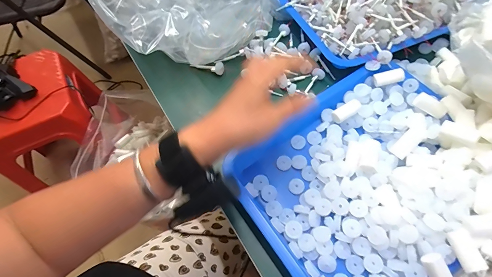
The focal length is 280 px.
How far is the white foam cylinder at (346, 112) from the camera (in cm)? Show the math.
Opposite edges: (332, 119), (360, 102)
Physical size ~ 4.7 cm
Apparent size = sqrt((360 - 332)**2 + (119 - 102)**2) = 33 px
Distance = focal length * physical size / apparent size = 280 * 4.7 / 33 = 39.9 cm
